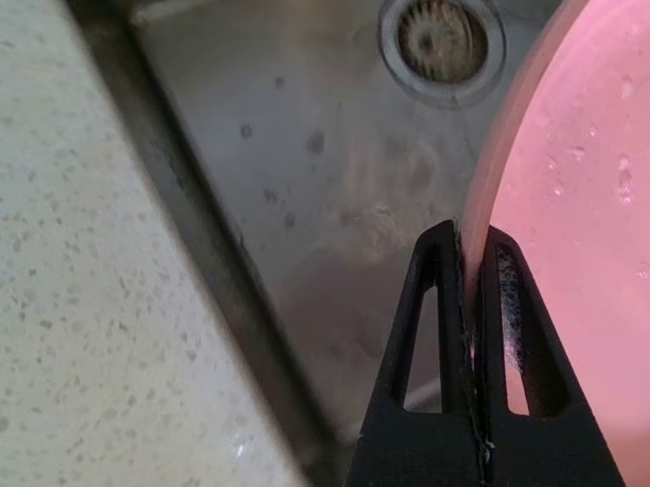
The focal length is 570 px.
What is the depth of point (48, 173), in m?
0.214
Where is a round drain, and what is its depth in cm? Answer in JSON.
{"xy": [439, 22], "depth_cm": 48.7}
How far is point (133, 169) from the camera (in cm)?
22.3
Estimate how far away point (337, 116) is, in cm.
46.0
